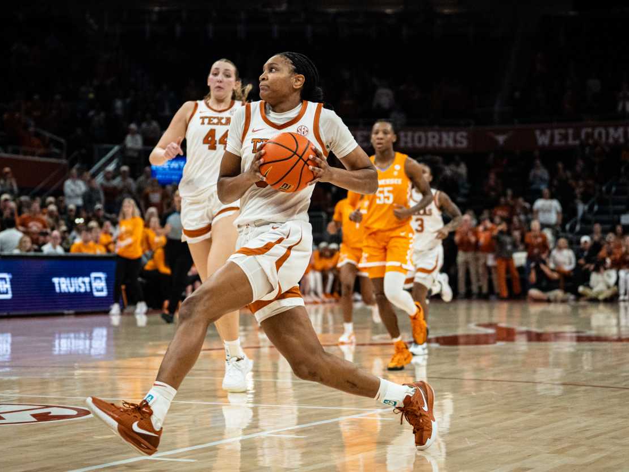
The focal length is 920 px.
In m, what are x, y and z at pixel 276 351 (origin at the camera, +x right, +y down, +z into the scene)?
(-0.40, 1.22, 9.71)

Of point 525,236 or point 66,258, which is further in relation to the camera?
point 525,236

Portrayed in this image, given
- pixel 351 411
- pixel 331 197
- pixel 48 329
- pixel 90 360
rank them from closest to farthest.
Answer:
pixel 351 411
pixel 90 360
pixel 48 329
pixel 331 197

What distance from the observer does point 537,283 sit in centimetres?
2265

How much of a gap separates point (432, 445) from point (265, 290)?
120 centimetres

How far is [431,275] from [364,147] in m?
15.7

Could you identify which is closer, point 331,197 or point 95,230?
point 95,230

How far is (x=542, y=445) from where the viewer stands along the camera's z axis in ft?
15.4

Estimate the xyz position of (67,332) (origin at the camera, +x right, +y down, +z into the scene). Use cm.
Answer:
(-334, 131, 1242)

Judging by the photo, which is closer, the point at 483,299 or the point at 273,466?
the point at 273,466

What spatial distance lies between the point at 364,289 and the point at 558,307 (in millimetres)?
6420

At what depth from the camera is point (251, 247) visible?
14.8 ft

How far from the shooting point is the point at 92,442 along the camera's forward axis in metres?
4.73

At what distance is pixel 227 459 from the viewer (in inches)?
170

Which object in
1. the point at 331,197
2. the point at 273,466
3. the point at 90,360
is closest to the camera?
the point at 273,466

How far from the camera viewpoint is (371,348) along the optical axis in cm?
1018

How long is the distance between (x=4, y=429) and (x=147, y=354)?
4448mm

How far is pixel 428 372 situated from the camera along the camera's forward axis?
26.1 ft

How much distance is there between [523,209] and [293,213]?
20602 mm

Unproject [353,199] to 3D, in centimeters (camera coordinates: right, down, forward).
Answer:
(42, -40, 997)

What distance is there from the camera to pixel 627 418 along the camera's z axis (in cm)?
550

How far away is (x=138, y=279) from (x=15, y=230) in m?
2.33

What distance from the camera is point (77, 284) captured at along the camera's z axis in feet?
53.5
